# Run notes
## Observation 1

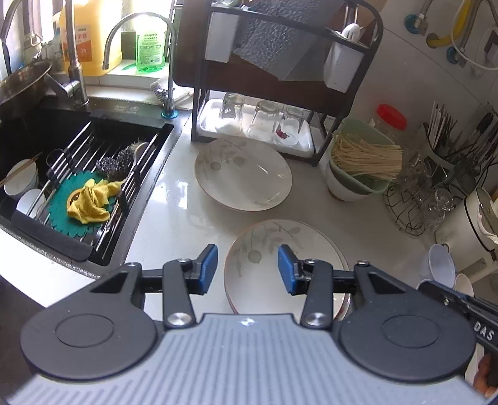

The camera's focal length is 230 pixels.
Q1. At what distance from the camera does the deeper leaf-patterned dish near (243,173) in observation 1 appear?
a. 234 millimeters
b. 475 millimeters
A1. b

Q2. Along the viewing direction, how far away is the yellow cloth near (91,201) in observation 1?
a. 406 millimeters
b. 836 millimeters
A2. a

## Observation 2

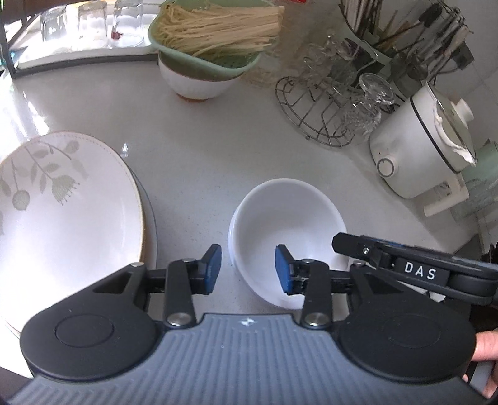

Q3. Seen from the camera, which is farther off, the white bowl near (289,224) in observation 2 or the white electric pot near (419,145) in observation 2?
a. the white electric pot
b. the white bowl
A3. a

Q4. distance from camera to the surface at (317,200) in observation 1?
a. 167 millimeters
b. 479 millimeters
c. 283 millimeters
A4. b

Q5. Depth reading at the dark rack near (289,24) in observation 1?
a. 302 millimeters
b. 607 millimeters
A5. a

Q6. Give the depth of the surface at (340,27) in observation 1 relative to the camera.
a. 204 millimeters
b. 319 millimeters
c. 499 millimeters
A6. b

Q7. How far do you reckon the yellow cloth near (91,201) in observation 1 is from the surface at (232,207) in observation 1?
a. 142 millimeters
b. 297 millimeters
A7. b

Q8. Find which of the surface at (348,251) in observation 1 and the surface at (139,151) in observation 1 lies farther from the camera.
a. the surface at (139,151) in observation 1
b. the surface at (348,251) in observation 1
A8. a

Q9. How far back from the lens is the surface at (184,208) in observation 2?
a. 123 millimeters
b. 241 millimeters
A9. b

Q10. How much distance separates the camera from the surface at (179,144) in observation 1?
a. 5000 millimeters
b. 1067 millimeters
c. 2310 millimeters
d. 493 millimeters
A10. d

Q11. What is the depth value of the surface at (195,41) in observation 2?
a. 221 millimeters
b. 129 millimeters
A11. a

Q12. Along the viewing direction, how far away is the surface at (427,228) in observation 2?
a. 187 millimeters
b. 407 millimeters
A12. b

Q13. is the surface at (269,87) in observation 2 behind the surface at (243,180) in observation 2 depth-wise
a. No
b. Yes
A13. b

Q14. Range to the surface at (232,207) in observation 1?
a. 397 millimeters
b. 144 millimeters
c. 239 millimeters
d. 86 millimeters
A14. a

